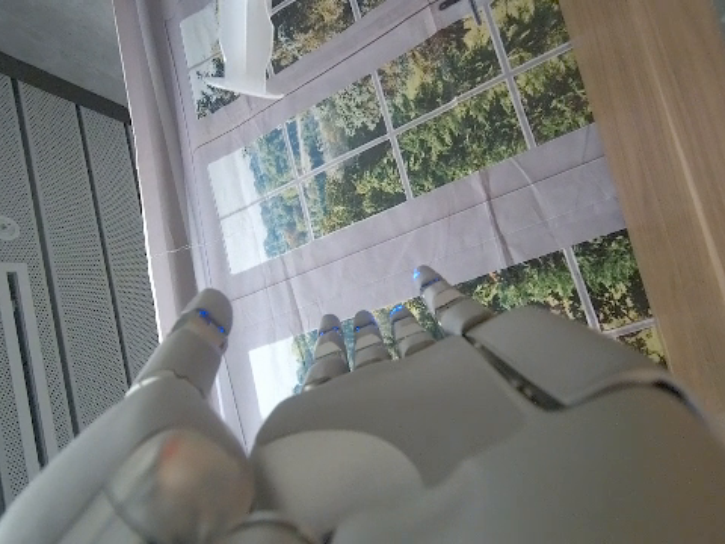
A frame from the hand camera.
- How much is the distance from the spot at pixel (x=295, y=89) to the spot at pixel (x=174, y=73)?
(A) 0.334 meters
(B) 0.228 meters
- A
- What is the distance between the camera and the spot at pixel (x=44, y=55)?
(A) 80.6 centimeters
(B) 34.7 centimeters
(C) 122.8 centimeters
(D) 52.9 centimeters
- C
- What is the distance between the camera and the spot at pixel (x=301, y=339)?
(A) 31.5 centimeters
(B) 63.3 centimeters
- B
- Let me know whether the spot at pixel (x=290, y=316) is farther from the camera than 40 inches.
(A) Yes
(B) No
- B
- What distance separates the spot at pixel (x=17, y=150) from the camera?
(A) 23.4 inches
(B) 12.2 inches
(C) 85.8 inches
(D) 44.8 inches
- D
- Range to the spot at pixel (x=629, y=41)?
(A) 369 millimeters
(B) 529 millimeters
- A
